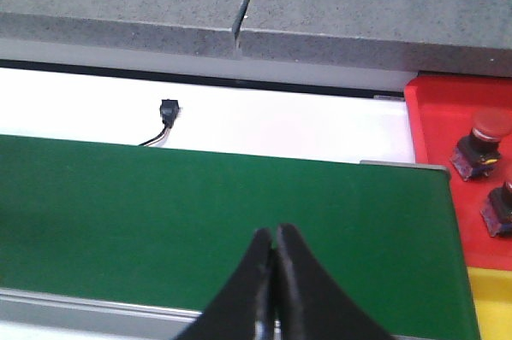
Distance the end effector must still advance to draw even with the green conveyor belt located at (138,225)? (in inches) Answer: 7.8 inches
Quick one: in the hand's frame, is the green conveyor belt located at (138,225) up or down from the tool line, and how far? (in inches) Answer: down: 4.3 inches
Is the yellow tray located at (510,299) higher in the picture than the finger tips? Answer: no
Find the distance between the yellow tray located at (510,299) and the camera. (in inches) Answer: 14.1 inches
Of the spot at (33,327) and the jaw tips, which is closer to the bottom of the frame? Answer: the spot at (33,327)
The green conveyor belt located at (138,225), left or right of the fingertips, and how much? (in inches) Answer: left: 4.4 inches
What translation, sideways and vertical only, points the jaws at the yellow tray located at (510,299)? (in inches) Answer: right: 7.8 inches / down: 7.0 inches
